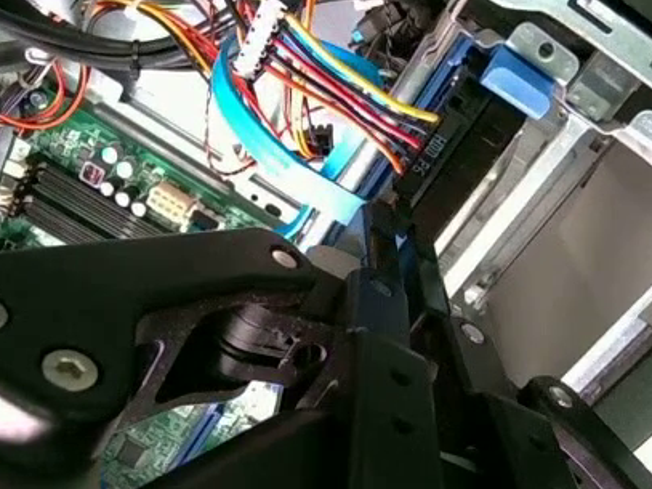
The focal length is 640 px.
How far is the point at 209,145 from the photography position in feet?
1.07

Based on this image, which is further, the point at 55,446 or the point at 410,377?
the point at 410,377

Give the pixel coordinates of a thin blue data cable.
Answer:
(276, 153)

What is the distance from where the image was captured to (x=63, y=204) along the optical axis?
0.33 meters

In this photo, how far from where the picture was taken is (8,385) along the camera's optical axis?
6.4cm

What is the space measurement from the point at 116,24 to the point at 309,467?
0.28 m

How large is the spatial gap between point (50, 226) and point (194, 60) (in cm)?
14.9

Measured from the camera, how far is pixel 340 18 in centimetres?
29.9

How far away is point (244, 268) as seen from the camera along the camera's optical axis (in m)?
0.10

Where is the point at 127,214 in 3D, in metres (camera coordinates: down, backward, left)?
(-0.015, -0.329, 0.101)

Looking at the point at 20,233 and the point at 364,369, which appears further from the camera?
the point at 20,233

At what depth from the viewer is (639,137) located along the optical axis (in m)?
0.15

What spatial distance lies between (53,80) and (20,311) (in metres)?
0.27

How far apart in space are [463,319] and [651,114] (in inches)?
2.68

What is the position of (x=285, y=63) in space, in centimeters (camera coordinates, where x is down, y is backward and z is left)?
(-4.3, -15.4, 0.9)

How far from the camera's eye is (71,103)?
30.4cm

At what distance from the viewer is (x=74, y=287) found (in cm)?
8.2
